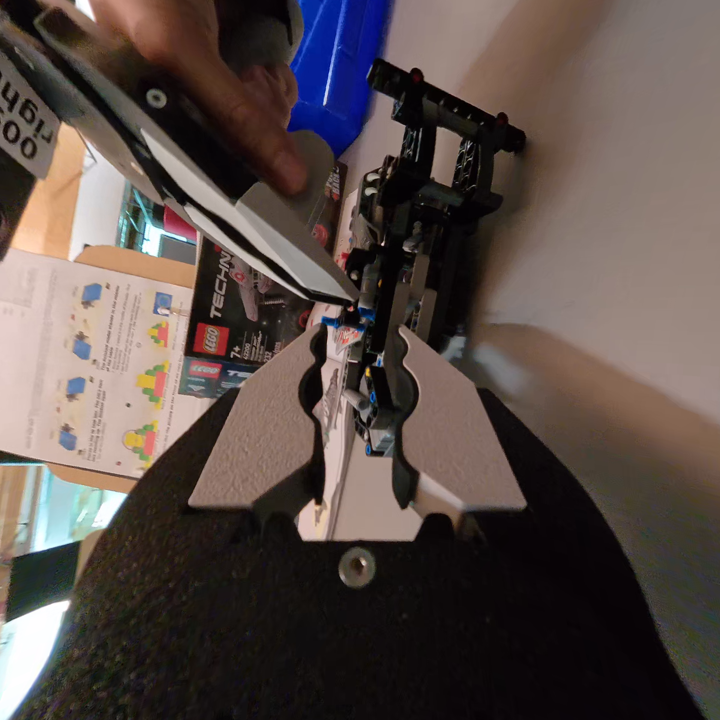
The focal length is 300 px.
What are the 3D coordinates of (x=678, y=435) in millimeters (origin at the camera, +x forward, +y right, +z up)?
(96, 101, -24)

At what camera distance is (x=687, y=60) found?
10.8cm

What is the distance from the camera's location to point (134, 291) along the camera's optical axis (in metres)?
0.42

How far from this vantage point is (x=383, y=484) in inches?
8.73

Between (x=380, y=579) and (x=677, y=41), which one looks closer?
(x=380, y=579)

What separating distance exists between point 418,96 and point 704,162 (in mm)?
110

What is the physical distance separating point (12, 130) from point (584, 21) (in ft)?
0.85

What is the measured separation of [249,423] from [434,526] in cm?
5.3

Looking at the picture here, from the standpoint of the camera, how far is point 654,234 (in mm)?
109

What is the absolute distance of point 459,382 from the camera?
98mm

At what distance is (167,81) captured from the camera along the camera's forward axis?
0.338 ft

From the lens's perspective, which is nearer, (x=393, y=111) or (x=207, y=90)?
(x=207, y=90)

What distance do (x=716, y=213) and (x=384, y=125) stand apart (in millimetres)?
298

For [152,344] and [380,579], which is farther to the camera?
[152,344]

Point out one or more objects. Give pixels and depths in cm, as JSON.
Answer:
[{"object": "lego box", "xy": [241, 323], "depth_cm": 32.8}, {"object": "blue bin", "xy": [339, 78], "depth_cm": 32.1}]

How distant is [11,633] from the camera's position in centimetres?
444.0

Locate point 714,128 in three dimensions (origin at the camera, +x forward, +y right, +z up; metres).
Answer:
(0.100, 0.117, 0.077)

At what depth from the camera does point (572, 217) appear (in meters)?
0.13
